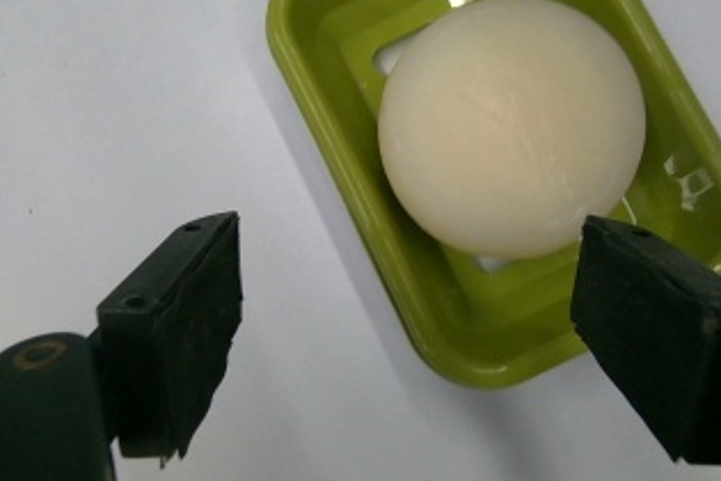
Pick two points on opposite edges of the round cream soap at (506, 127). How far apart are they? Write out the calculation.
Real size ≈ 6.8 cm
Edges: (398, 200), (623, 50)
Size in pixels = √((623 - 398)² + (200 - 50)²) = 270 px
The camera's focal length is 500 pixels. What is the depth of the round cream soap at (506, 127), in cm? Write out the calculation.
Depth = focal length × real size / size in pixels = 500 × 6.8 / 270 = 12.6 cm
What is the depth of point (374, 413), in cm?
16.0
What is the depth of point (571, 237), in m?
0.120
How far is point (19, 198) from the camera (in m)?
0.176
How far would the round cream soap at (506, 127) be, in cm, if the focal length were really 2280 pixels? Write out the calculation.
Depth = focal length × real size / size in pixels = 2280 × 6.8 / 270 = 57.4 cm
